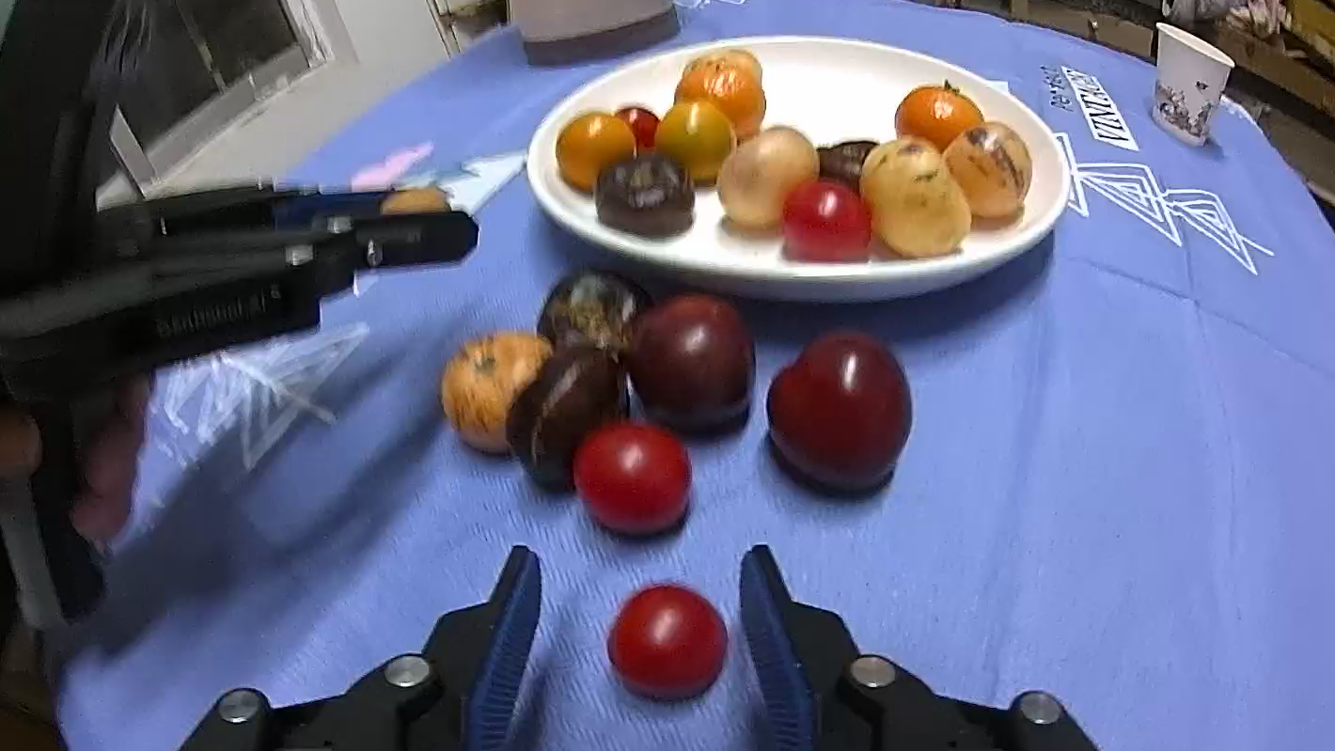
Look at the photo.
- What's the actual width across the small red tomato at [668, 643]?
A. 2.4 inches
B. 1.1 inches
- B.
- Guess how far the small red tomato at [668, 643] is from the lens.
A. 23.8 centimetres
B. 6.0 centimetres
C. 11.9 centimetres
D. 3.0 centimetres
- C.
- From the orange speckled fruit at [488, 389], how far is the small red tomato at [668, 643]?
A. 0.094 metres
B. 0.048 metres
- A.
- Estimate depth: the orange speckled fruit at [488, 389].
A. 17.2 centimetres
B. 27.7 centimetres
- A.
